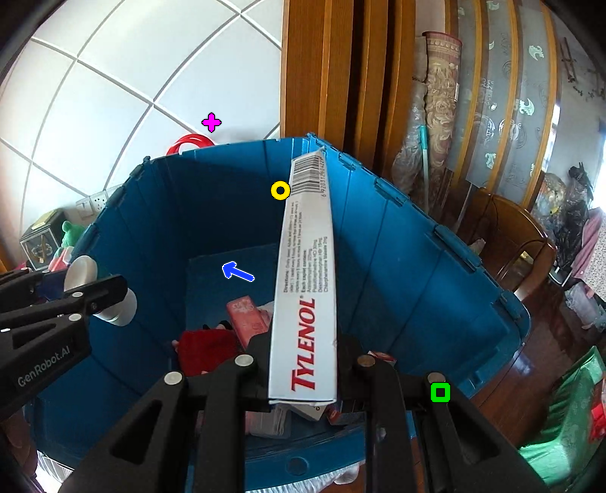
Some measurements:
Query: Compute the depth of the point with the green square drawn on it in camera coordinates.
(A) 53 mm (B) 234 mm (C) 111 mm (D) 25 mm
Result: (A)
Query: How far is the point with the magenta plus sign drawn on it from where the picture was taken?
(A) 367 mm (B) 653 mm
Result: (B)
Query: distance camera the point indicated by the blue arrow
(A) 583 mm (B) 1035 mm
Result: (A)
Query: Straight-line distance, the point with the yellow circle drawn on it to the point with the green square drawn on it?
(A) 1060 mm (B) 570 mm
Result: (B)
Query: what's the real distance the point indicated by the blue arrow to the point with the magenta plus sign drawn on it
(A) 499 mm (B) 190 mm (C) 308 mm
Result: (A)
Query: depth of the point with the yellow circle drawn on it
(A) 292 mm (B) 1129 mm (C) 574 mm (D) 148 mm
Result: (C)
